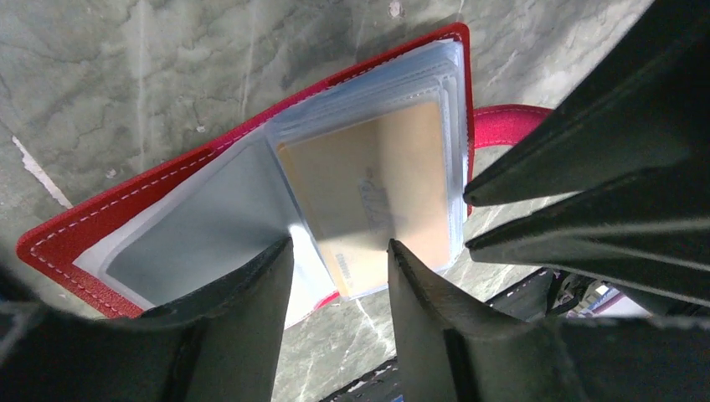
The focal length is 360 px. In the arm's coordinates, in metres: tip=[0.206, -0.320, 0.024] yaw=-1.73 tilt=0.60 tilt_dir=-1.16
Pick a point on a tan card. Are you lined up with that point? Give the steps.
Tan card: pixel (366, 172)
Going straight down, the gripper lands at: (339, 245)
Gap right in the image ~ 0.007 m
Gap up in the image ~ 0.037 m
Image right, in the arm's axes = (cos(yaw), sin(yaw)) = (cos(-1.73), sin(-1.73)) = (-0.159, -0.987)
Image up, in the arm's axes = (-sin(yaw), cos(yaw)) = (0.987, -0.159)
Move = gap right * image right + gap up * image up = 0.007 * (-0.159, -0.987) + 0.037 * (0.987, -0.159) = (0.035, -0.013) m
Target = tip + move = (0.206, -0.320) + (0.035, -0.013) = (0.241, -0.333) m
Distance to move = sqrt(0.035**2 + (-0.013)**2) = 0.037 m
Lined up (within 0.02 m)? 0.037 >= 0.02, so no
